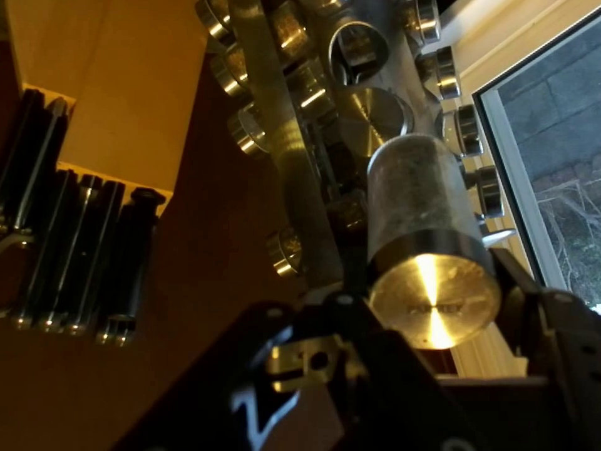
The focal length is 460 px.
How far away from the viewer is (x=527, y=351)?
0.13 metres

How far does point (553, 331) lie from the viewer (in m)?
0.10

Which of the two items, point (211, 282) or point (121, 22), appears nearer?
point (121, 22)

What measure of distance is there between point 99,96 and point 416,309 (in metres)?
0.36

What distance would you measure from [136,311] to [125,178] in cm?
10.9

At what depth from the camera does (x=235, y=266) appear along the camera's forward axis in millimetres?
535

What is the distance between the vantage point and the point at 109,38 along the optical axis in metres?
0.43

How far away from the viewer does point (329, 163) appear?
0.36 metres

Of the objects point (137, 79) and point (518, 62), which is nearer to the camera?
point (137, 79)

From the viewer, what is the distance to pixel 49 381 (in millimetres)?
436

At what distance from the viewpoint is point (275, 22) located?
0.34 meters

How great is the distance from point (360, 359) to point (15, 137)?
0.38m

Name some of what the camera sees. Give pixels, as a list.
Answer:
- silver stand (288, 150)
- glass jar (416, 188)

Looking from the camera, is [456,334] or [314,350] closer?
[314,350]

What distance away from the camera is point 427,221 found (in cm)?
14.5

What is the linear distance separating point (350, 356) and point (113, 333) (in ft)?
1.13

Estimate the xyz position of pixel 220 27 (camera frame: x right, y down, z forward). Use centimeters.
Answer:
(-6.4, -16.1, 38.0)

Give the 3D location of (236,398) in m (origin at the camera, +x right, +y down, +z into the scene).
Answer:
(-0.012, 0.034, 0.091)
